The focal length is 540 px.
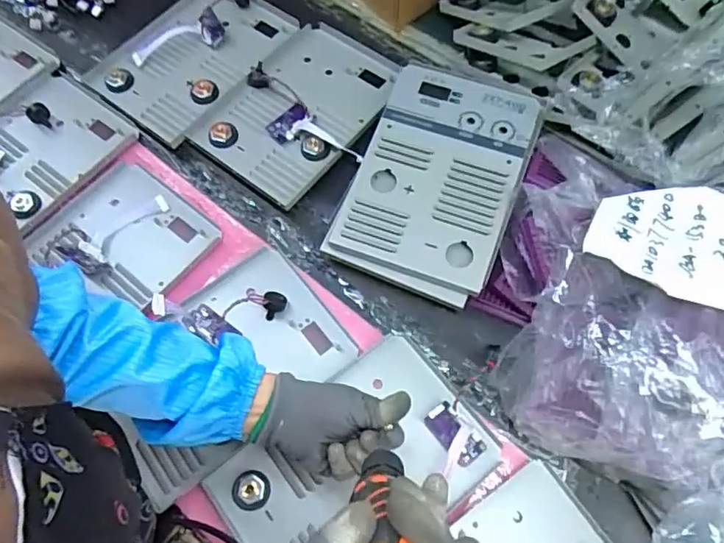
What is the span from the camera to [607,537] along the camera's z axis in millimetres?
542

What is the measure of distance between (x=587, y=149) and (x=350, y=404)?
0.440m

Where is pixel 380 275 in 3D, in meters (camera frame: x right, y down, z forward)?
(0.022, 0.005, 0.639)

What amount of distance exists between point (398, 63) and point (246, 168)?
0.265 m

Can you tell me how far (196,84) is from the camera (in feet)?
2.424

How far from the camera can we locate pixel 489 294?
637 millimetres

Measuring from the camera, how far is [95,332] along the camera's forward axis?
0.415 meters

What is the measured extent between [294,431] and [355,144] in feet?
1.216

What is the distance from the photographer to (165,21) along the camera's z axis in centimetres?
77.3

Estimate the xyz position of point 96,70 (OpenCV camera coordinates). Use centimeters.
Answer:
(-37.3, -28.2, 76.2)

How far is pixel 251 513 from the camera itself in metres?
0.555

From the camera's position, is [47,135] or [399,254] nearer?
[399,254]

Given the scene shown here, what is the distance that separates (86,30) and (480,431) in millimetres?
777

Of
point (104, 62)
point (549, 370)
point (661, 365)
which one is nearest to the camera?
point (661, 365)

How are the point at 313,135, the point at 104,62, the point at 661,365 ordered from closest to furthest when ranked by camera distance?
the point at 661,365
the point at 313,135
the point at 104,62

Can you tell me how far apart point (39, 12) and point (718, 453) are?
1010mm

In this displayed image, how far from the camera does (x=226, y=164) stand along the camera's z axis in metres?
0.697

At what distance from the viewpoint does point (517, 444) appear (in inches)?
23.29

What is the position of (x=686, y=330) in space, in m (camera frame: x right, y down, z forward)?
(0.307, 0.056, 0.514)

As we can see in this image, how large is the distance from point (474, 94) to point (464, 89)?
0.015 m

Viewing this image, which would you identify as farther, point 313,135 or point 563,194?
point 313,135

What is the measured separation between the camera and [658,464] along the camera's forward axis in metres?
0.501

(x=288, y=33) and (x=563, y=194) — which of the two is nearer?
(x=563, y=194)
